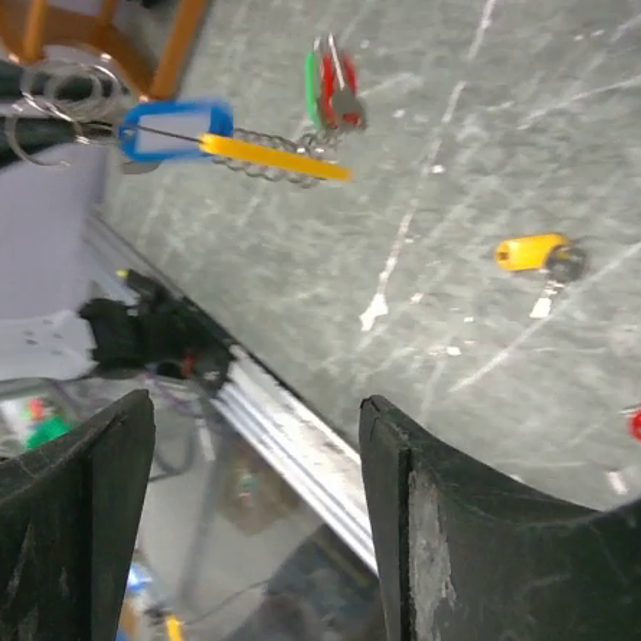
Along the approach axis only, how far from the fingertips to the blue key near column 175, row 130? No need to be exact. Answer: The blue key near column 175, row 130: 10 cm.
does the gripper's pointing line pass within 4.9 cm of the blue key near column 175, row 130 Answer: yep
